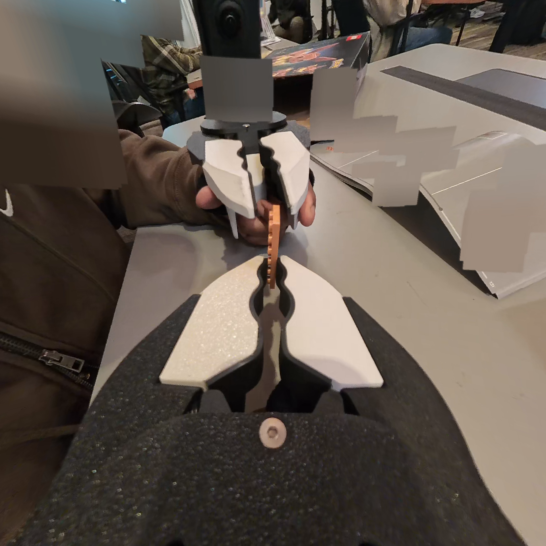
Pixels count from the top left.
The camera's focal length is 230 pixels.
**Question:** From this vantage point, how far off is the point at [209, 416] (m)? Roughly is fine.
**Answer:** Approx. 0.05 m

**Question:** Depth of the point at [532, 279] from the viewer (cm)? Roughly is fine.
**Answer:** Approx. 18 cm

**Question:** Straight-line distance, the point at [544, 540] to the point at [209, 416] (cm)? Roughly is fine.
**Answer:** Approx. 18 cm

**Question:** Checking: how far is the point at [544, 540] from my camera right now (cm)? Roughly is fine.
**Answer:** Approx. 11 cm

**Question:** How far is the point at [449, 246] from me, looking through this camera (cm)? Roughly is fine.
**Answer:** Approx. 22 cm

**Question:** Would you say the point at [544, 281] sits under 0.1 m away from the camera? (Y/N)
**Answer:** N

